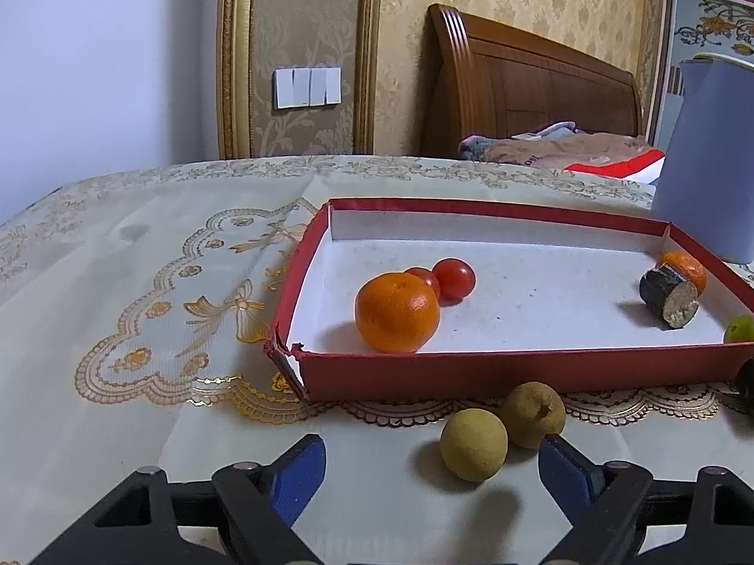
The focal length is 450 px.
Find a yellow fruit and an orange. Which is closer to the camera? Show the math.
Yellow fruit: pixel (474, 434), depth ~ 16.7 cm
Orange: pixel (395, 309), depth ~ 21.7 cm
Depths: 16.7 < 21.7
Closer: yellow fruit
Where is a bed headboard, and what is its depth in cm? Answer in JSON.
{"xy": [504, 81], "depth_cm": 128.3}
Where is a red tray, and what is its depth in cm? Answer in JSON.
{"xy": [554, 312], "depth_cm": 28.5}
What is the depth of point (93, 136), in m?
0.619
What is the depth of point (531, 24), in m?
1.403
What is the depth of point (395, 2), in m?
0.952
